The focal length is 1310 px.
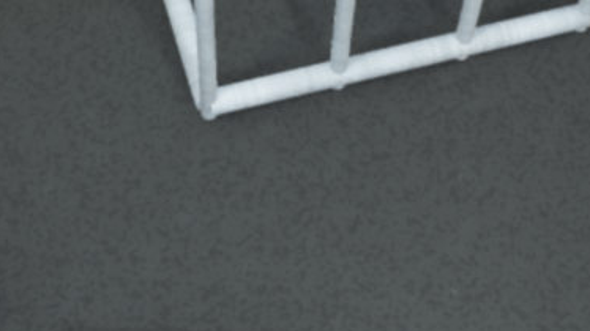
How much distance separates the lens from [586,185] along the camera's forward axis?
18.50 inches

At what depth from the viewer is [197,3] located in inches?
16.40

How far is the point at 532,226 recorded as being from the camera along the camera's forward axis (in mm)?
461

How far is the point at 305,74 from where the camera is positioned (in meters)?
0.476

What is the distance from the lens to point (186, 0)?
492 millimetres
